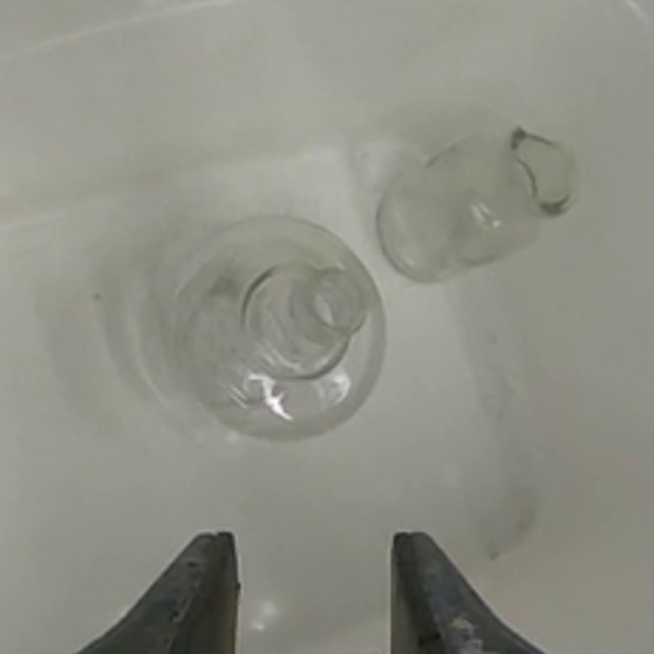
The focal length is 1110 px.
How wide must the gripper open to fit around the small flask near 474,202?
4.5 cm, roughly.
